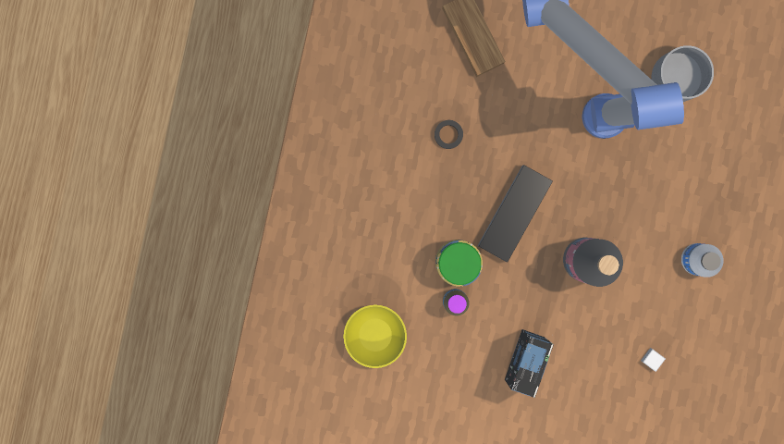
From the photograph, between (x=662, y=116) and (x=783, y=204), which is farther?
(x=783, y=204)

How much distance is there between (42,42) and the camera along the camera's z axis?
3365mm

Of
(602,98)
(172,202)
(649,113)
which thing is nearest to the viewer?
(649,113)

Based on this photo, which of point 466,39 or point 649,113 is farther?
point 466,39

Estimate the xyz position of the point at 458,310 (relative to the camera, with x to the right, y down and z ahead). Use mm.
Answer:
(109, 145, 2664)

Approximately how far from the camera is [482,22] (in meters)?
2.720

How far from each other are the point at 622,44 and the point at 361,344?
676 millimetres

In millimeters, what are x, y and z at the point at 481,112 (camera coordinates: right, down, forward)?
(152, -187, 2761)

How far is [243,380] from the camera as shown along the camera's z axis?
2763mm

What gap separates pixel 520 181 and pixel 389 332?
33.9cm

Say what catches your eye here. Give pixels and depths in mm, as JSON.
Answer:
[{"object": "jar", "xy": [459, 263], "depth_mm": 2648}, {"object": "block", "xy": [473, 35], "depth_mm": 2720}]

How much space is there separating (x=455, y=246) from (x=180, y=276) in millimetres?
904

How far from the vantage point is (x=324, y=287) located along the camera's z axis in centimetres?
276.2

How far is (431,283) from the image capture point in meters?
2.762

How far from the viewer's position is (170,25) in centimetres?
336.5

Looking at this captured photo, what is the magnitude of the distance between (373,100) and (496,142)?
0.727 feet

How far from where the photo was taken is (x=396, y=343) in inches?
108.25

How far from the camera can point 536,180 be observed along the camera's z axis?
272.1 centimetres
